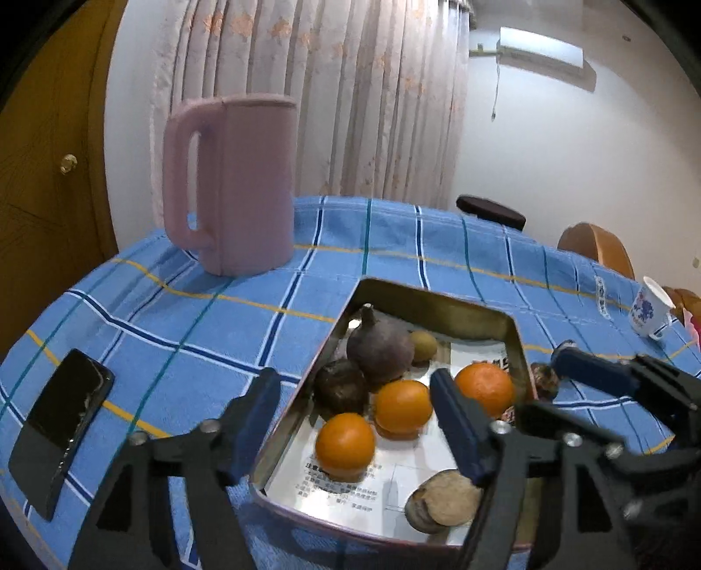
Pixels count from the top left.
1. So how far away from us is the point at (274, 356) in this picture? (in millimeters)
209mm
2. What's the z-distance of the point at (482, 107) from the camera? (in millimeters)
1834mm
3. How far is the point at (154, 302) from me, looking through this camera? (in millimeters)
235mm
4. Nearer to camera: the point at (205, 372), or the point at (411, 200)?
The point at (205, 372)
